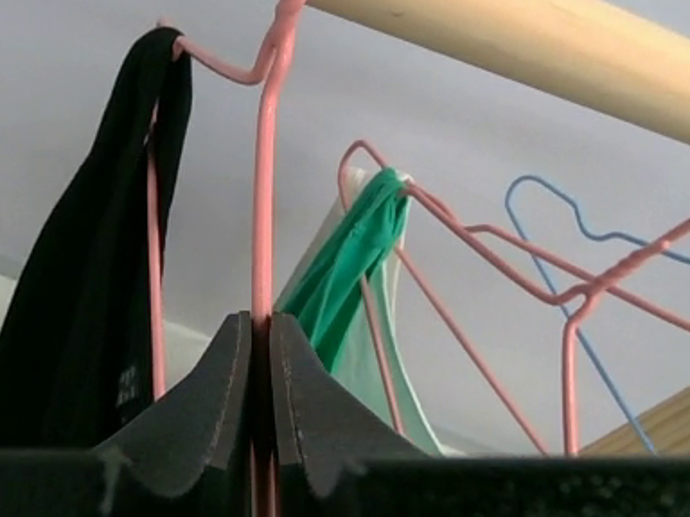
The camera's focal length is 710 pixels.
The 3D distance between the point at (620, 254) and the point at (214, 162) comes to 0.376 m.
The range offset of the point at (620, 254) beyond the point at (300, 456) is 0.589 m.
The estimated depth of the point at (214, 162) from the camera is 0.624 m.
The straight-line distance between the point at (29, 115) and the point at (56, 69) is 0.060 m.
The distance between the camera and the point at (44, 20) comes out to 0.534 m.
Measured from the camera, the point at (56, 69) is 0.565 m away.
